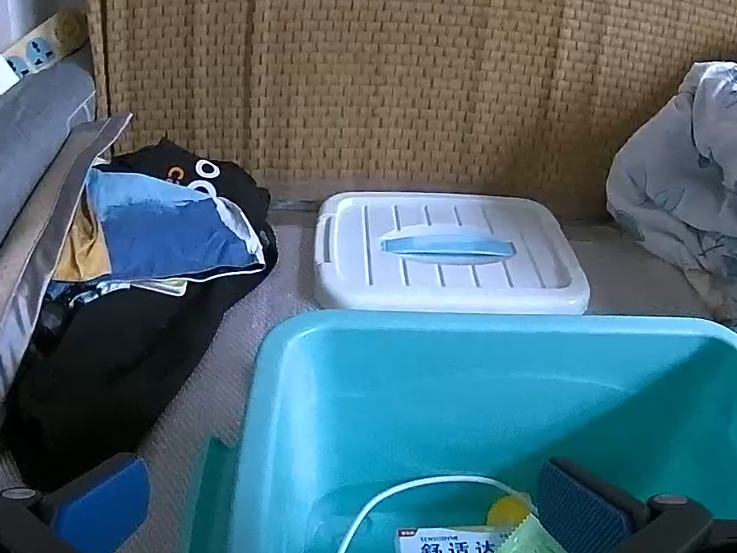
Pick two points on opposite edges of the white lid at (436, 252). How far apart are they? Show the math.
True span ≈ 26.4 cm
Opposite edges: (315, 249), (574, 256)
Apparent span = √((574 − 315)² + (256 − 249)²) = 259 px
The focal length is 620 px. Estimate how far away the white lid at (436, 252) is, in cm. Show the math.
Distance from the camera = focal length × true span ÷ apparent span = 620 × 26.4 ÷ 259 = 63.2 cm
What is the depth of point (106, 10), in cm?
58.8
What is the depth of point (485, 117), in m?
0.661
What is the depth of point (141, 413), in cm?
42.8
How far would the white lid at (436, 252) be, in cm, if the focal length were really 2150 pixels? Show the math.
Distance from the camera = focal length × true span ÷ apparent span = 2150 × 26.4 ÷ 259 = 219.2 cm
